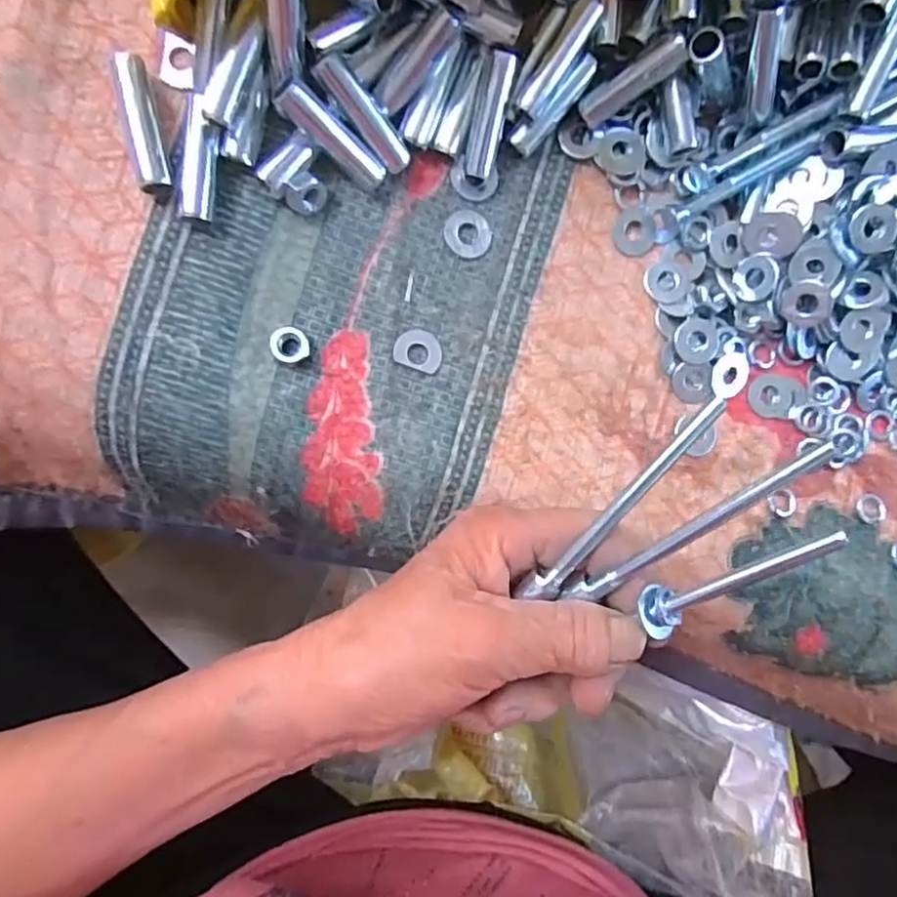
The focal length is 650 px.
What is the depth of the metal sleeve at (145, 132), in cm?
22.1
